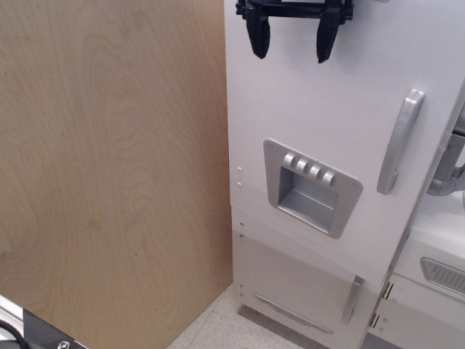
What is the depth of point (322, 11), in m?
0.366
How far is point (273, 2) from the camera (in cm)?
38.6
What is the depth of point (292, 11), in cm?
38.0
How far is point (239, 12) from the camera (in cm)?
39.5
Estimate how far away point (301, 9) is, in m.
0.377
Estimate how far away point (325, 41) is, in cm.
38.2
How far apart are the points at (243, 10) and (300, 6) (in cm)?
5.0
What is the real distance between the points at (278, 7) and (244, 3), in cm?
3.1
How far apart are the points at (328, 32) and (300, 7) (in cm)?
3.2
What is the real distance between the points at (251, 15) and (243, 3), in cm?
1.6
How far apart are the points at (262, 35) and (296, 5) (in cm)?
3.9
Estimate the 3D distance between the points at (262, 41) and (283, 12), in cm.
3.2
